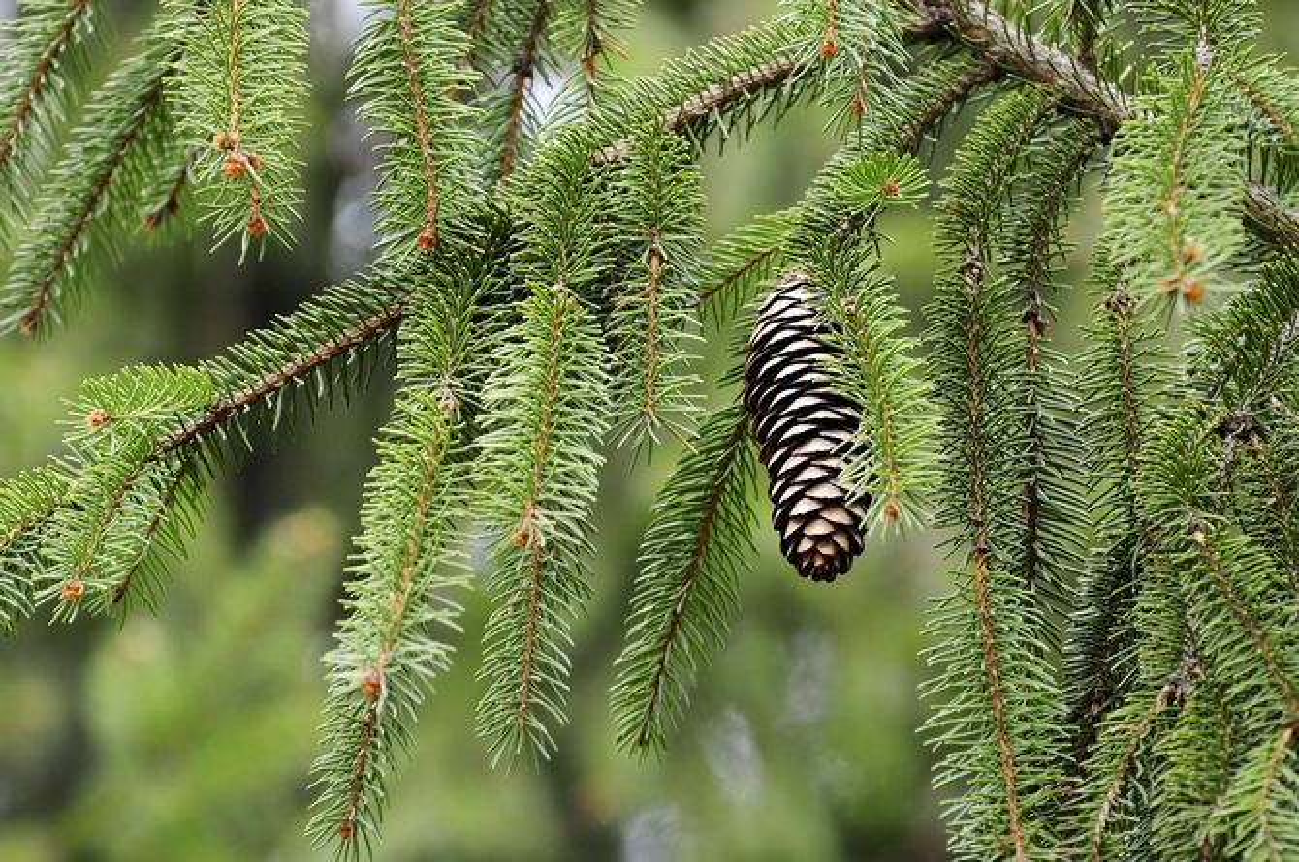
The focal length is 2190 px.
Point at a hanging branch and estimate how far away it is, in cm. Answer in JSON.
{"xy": [987, 516], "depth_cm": 86.4}
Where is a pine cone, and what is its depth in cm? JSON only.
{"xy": [803, 434], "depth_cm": 83.1}
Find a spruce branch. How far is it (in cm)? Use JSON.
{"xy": [408, 545], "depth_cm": 77.7}
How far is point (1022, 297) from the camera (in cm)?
94.1
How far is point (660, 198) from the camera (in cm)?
87.1
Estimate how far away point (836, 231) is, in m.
0.877
